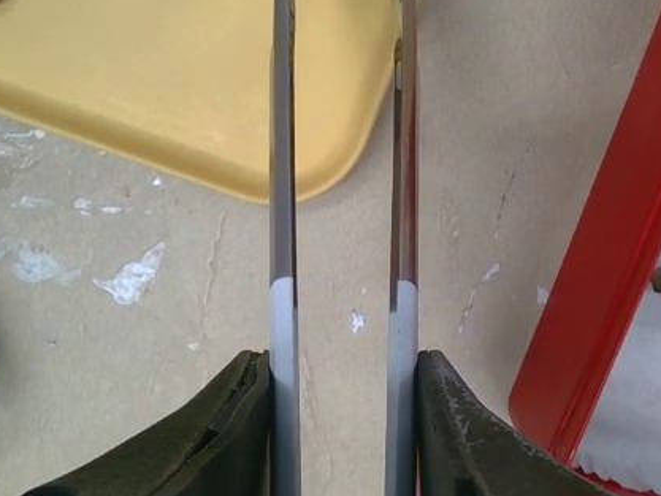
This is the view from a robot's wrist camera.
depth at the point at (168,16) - 24.0 centimeters
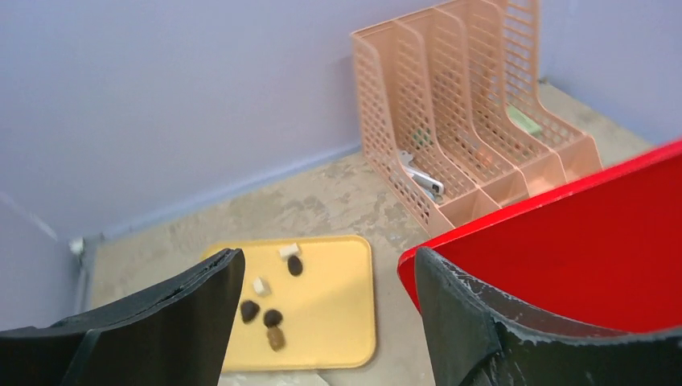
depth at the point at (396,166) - 61.7 centimeters
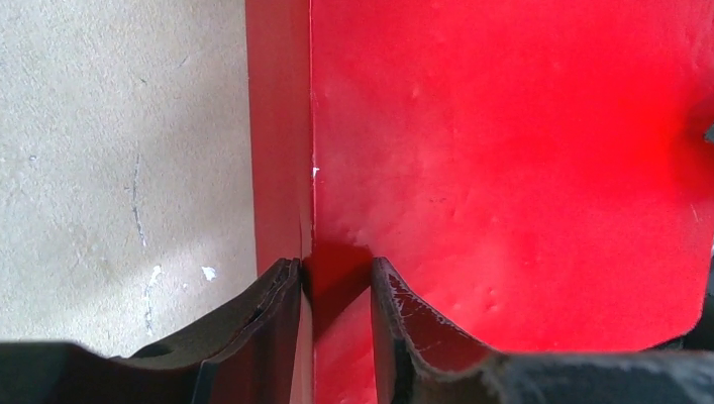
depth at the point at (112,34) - 15.4 centimeters
